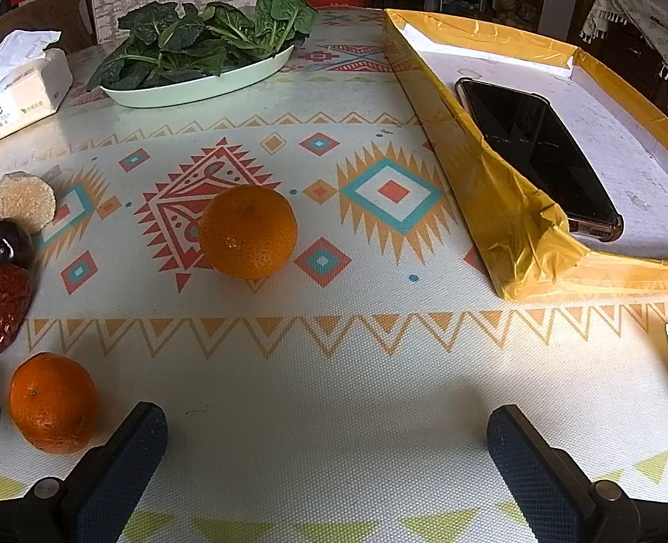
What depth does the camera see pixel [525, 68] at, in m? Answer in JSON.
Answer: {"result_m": 0.330}
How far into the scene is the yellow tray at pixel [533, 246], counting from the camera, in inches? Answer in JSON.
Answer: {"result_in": 4.6}
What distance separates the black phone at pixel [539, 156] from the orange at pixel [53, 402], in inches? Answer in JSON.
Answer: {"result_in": 9.9}
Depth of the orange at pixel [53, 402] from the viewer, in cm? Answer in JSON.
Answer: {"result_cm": 8.6}
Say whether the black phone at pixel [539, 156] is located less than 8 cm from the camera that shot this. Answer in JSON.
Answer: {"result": false}
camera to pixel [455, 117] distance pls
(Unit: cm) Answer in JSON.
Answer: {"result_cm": 15.7}
